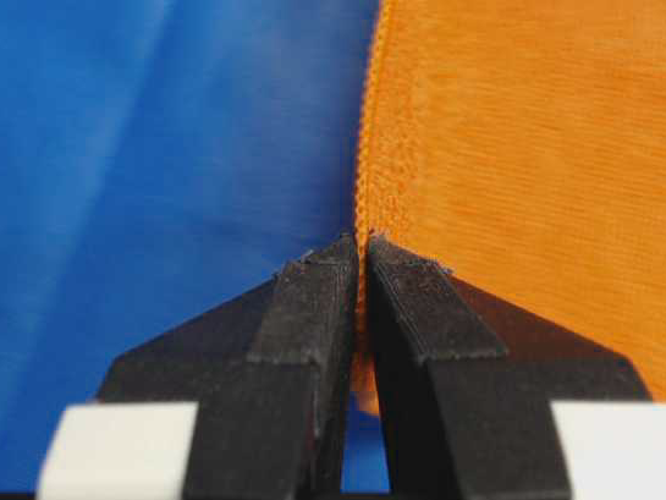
Checking: how far is the spot at (x=210, y=75) from my camera right now?
22.3cm.
Checking: how far is the spot at (x=27, y=386) from my camera right now?
19.9cm.
Checking: how far is the spot at (x=168, y=124) from my camera right now?
21.9cm.
Checking: how far is the spot at (x=98, y=23) from my camera right now?
22.9cm.
Checking: how far is the spot at (x=91, y=186) from my camera right now?
21.4cm.
Checking: how far is the spot at (x=34, y=226) from my camera right now?
21.0cm.
From the camera, how far is the spot at (x=212, y=257)?
20.9cm.
